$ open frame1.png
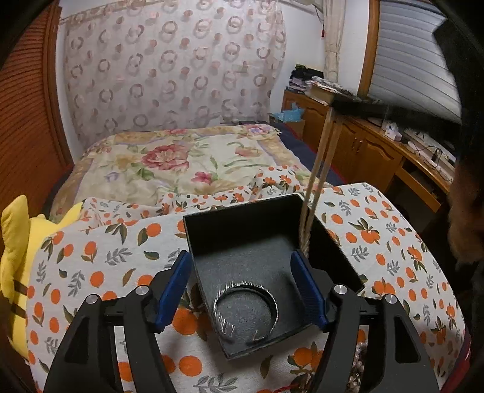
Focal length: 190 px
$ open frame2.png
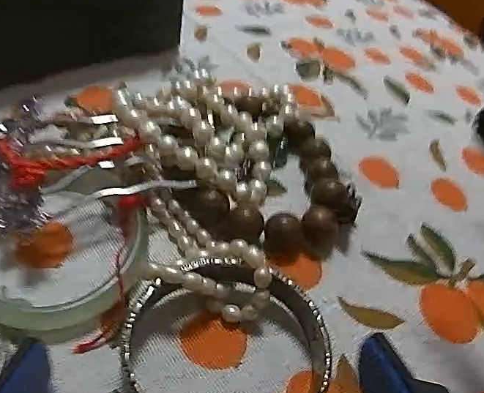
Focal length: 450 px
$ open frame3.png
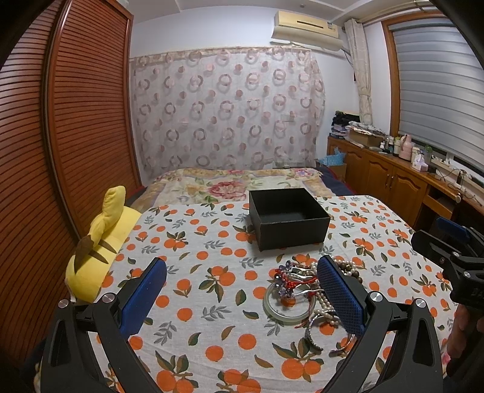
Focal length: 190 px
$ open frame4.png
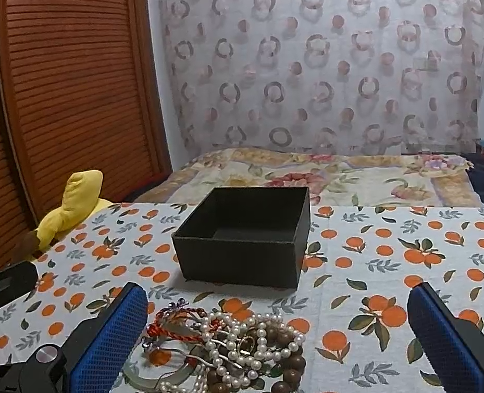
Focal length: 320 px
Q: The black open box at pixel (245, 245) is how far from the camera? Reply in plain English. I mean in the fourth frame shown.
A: It's 30.3 centimeters away.
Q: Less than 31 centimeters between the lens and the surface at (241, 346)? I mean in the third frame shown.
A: Yes
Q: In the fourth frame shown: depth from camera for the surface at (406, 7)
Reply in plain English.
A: Estimated at 160.5 centimeters.
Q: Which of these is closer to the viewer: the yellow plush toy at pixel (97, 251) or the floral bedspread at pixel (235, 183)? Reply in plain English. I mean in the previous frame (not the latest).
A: That would be the yellow plush toy.
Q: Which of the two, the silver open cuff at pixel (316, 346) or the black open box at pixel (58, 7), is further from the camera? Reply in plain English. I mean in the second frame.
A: I'd go with the black open box.
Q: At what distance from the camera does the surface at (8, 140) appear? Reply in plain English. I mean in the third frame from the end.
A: Looks like 14.7 centimeters.
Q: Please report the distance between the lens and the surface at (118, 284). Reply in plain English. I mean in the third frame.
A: Looks like 23.5 centimeters.
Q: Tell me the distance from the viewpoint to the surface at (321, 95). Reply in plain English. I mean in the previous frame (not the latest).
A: About 185.0 centimeters from the camera.
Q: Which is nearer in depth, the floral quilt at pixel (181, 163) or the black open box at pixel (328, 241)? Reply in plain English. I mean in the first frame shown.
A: That would be the black open box.
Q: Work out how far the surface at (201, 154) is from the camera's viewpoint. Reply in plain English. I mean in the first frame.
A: The depth is 93.7 centimeters.
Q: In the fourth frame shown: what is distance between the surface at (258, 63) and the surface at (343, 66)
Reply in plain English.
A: My estimate is 58.4 centimeters.
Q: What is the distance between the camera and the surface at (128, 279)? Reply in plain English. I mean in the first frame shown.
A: 16.5 centimeters, roughly.
